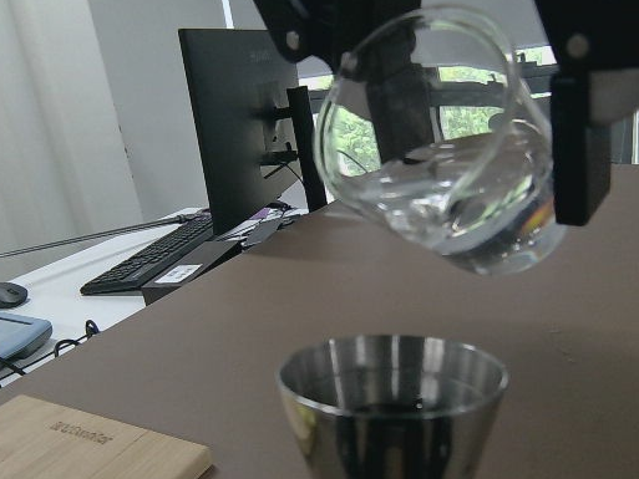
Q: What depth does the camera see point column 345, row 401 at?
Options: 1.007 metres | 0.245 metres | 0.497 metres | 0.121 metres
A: 0.121 metres
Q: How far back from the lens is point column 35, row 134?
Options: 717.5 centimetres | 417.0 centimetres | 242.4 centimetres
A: 242.4 centimetres
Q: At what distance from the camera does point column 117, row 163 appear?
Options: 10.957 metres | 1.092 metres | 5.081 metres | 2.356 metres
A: 2.356 metres
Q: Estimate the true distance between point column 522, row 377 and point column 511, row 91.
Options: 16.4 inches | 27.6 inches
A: 16.4 inches
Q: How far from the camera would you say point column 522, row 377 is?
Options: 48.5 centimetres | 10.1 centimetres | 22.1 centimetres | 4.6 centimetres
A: 48.5 centimetres
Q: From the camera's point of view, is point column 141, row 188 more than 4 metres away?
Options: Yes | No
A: No
